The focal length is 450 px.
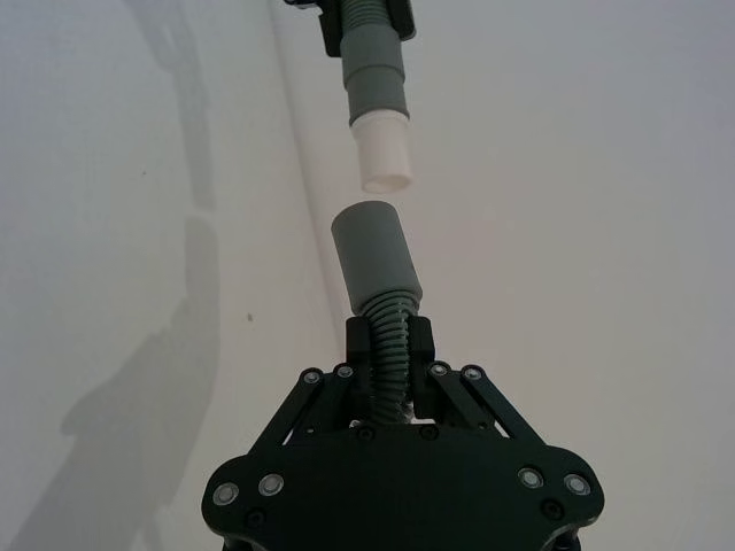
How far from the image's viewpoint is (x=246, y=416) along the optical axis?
263 millimetres

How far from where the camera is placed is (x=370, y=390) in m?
0.149

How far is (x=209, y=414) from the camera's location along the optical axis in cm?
23.8

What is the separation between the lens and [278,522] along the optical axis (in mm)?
95

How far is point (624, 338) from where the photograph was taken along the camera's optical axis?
0.462 meters

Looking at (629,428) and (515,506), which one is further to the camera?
(629,428)

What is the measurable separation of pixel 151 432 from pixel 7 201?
11.1 cm

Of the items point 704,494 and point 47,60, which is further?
point 704,494

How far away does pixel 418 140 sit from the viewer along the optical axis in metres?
0.506

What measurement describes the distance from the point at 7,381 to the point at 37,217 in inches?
2.48

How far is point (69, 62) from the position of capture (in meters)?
0.204

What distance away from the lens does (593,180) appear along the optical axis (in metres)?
0.484

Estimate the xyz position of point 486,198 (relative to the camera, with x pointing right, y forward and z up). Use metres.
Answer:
(0.125, 0.485, 0.083)

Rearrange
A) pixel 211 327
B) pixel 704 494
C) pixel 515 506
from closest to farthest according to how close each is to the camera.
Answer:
pixel 515 506 < pixel 211 327 < pixel 704 494

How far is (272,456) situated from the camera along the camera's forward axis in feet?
0.353

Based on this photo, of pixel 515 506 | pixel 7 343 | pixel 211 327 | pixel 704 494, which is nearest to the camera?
pixel 515 506

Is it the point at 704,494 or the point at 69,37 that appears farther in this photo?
the point at 704,494

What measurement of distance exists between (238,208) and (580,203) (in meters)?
0.361

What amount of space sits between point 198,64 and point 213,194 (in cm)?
9.1

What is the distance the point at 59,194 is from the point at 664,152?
55.0 centimetres

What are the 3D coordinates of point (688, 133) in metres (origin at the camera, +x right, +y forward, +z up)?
(0.347, 0.487, 0.155)

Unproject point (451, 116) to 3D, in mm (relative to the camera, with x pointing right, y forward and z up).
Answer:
(91, 501, 177)

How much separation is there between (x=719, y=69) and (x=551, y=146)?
20.7 cm
